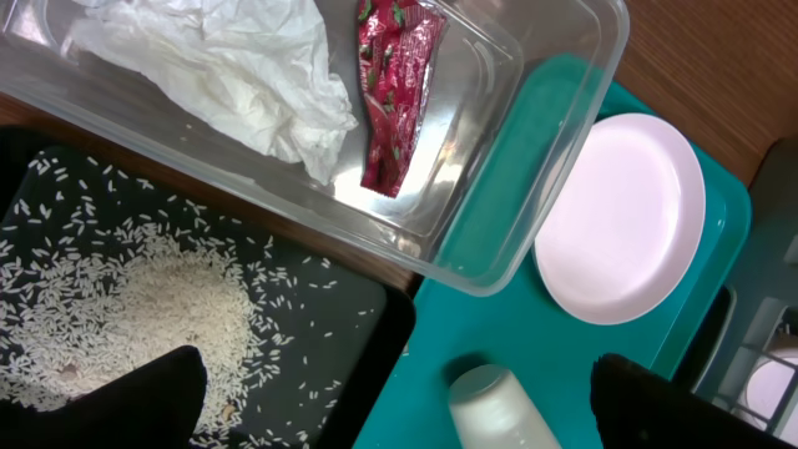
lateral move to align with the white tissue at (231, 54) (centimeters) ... left by 10
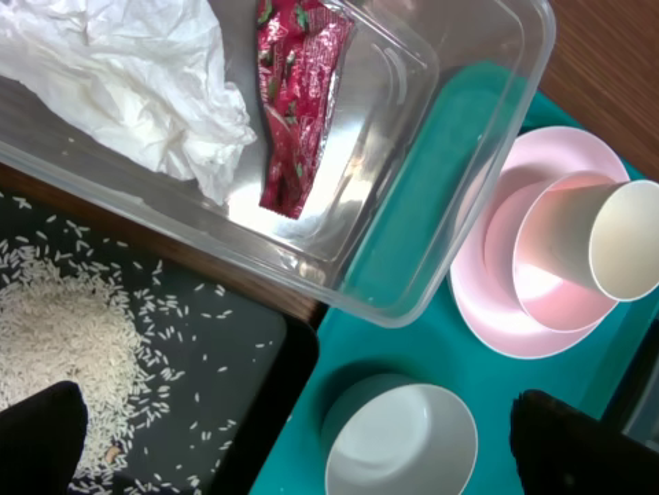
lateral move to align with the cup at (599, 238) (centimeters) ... right by 20
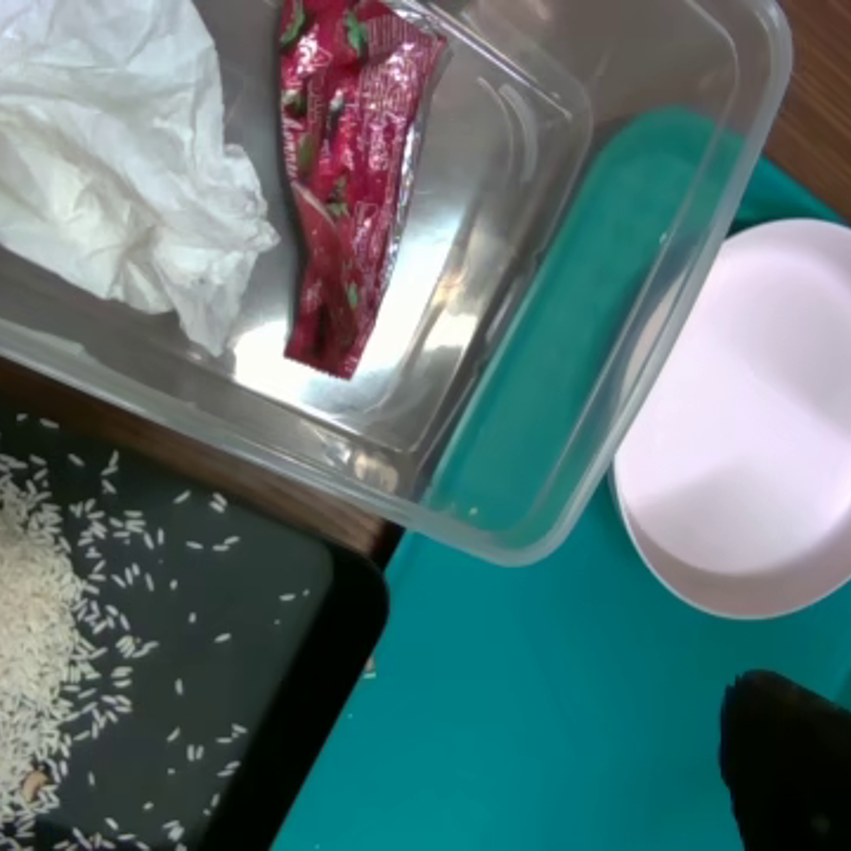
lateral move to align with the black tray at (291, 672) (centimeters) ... left by 3
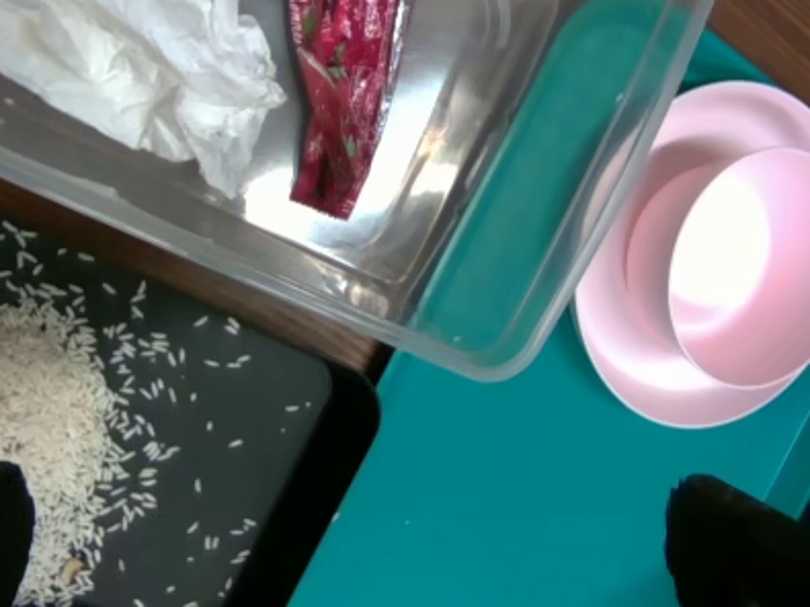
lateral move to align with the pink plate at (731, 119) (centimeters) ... right by 20
